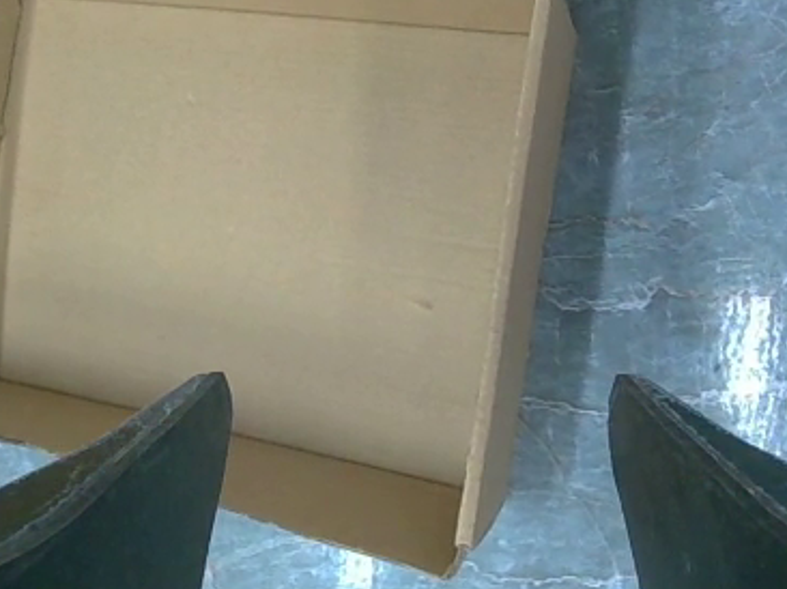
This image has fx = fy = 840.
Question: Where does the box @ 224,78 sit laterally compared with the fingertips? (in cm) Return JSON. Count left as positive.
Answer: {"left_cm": 8.2}

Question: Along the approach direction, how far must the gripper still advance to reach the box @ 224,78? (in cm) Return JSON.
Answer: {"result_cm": 21.2}

